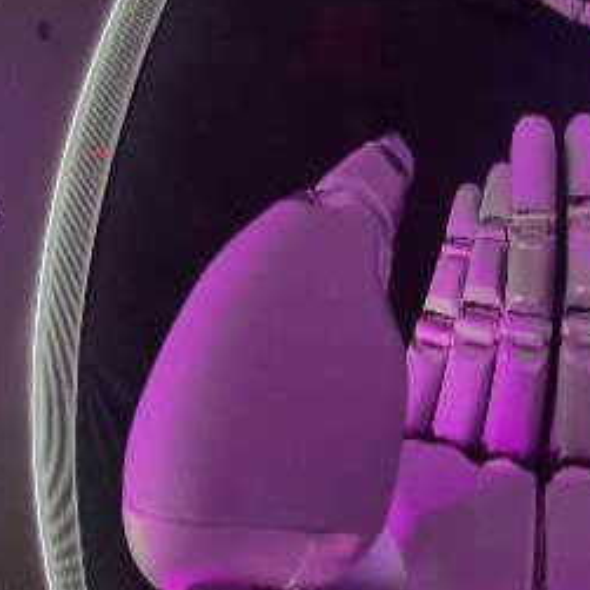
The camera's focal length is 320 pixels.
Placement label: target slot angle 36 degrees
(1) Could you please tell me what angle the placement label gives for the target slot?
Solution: The label gives an angle of 36 degrees.
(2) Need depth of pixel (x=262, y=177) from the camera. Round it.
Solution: The depth is 82 centimeters.
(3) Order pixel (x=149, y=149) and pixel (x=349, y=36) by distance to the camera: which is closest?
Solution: Pixel (x=349, y=36).
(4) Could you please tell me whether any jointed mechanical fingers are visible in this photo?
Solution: Yes, they are.
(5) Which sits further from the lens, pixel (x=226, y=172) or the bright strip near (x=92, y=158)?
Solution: My answer is the bright strip near (x=92, y=158).
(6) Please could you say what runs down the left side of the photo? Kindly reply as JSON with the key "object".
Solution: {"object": "curved, pale strip with fine ridges"}
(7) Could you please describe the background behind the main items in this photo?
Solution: A dark, nearly black background
